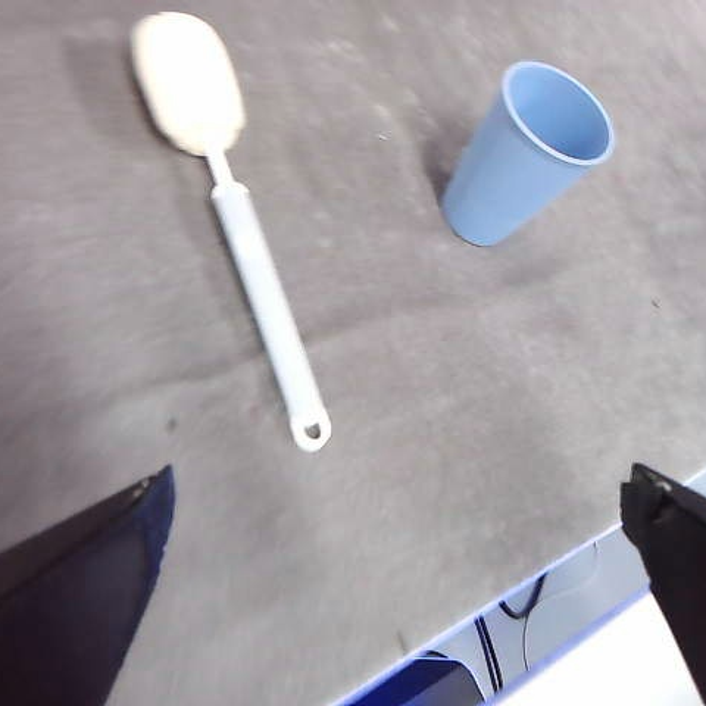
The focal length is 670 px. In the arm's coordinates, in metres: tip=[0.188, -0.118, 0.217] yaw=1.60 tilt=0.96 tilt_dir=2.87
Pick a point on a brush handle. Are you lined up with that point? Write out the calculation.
Brush handle: pixel (311, 425)
Spot straight below the gripper: (218, 640)
Error right in the image: about 0.033 m
Error up in the image: about 0.108 m
Image right, in the arm's axes = (cos(yaw), sin(yaw)) = (cos(1.60), sin(1.60)) = (-0.029, 1.000)
Image up, in the arm's axes = (-sin(yaw), cos(yaw)) = (-1.000, -0.029)
Move = error right * image right + error up * image up = 0.033 * (-0.029, 1.000) + 0.108 * (-1.000, -0.029) = (-0.109, 0.030) m
New position = tip + move = (0.188, -0.118) + (-0.109, 0.030) = (0.079, -0.088) m
Length of the move = sqrt((-0.109)^2 + 0.030^2) = 0.113 m
Lined up (within 0.02 m)? 0.113 >= 0.02, so no
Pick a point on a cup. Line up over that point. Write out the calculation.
Cup: pixel (553, 116)
Spot straight below the gripper: (218, 640)
Error right in the image: about 0.155 m
Error up in the image: about 0.310 m
Image right, in the arm's axes = (cos(yaw), sin(yaw)) = (cos(1.60), sin(1.60)) = (-0.029, 1.000)
Image up, in the arm's axes = (-sin(yaw), cos(yaw)) = (-1.000, -0.029)
Move = error right * image right + error up * image up = 0.155 * (-0.029, 1.000) + 0.310 * (-1.000, -0.029) = (-0.314, 0.146) m
New position = tip + move = (0.188, -0.118) + (-0.314, 0.146) = (-0.126, 0.028) m
Length of the move = sqrt((-0.314)^2 + 0.146^2) = 0.346 m
Lined up before the move (within 0.02 m)? 0.346 >= 0.02, so no
